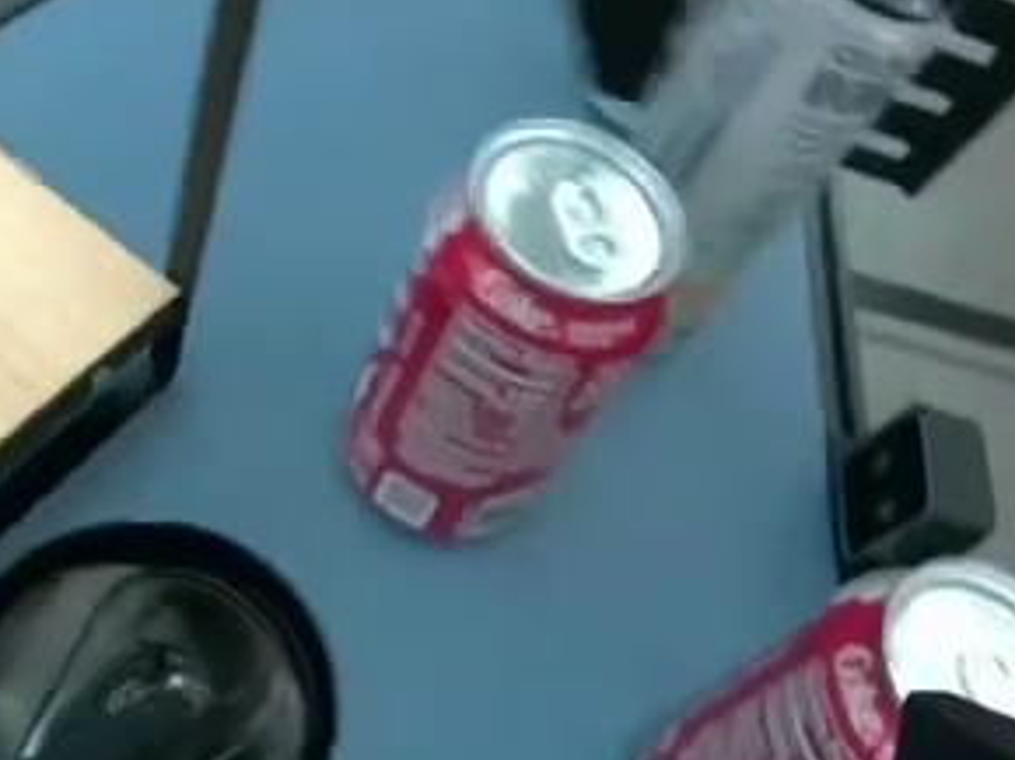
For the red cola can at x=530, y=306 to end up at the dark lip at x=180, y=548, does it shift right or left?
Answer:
left
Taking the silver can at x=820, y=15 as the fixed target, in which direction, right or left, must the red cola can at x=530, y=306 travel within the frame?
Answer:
right
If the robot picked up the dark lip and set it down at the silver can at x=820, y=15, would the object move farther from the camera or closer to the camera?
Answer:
farther
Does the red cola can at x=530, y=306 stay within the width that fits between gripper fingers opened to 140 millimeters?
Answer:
Yes
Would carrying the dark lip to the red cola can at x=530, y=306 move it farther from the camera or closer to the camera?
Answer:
farther
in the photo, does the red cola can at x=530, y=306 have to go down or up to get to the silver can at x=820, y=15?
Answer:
up
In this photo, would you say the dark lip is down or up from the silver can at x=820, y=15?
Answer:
down
